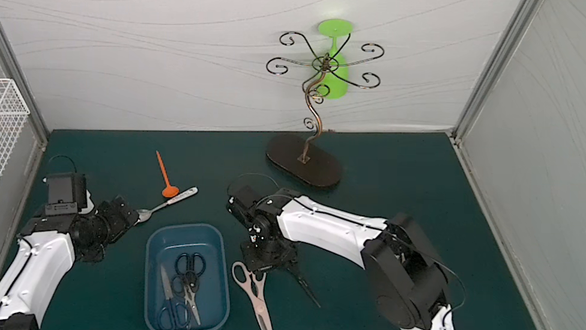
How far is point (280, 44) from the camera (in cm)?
96.8
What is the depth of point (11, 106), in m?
0.768
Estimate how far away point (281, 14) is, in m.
0.999
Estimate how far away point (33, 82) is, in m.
1.126
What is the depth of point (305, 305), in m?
0.920
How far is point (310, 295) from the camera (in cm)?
93.2
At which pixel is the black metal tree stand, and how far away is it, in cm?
(304, 160), 115.0 cm
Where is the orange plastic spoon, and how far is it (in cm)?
(171, 190), 110.0 cm
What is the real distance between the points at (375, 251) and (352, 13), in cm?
64.3
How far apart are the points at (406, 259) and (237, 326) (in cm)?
40.5
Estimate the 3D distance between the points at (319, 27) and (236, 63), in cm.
22.4
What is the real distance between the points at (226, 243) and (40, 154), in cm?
63.9
